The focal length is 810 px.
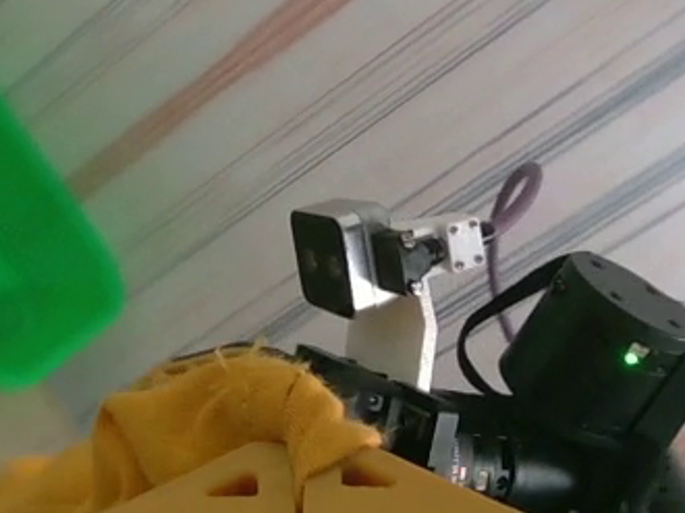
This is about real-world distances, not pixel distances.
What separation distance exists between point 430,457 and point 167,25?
572 mm

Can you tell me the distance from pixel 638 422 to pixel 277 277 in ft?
1.58

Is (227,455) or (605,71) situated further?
(605,71)

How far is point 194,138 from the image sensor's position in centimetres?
76.5

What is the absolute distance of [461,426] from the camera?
0.34 m

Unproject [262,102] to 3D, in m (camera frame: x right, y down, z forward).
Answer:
(-0.075, -0.144, 0.747)

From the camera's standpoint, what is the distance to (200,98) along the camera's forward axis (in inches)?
29.72

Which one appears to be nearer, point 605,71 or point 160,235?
point 605,71

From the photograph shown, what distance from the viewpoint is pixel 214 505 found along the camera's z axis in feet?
0.25

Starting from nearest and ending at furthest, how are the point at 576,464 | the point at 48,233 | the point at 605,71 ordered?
1. the point at 576,464
2. the point at 605,71
3. the point at 48,233

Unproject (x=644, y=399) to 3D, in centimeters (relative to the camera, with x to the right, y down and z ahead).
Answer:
(11.9, 5.6, 33.6)

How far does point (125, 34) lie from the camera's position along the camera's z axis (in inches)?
29.55

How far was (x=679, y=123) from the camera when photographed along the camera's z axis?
0.70 metres

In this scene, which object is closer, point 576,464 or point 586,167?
point 576,464

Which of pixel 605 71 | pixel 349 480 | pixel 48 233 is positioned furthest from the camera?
pixel 48 233

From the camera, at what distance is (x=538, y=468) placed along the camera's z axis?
0.35 m

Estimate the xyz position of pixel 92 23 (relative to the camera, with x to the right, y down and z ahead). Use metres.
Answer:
(-0.242, -0.225, 0.752)

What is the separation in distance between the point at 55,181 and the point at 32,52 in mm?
130

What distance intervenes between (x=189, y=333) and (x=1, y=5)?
1.235 feet

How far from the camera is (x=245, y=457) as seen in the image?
0.286 ft

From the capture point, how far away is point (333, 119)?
2.431ft

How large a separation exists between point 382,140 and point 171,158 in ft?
0.68

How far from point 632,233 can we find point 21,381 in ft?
1.71
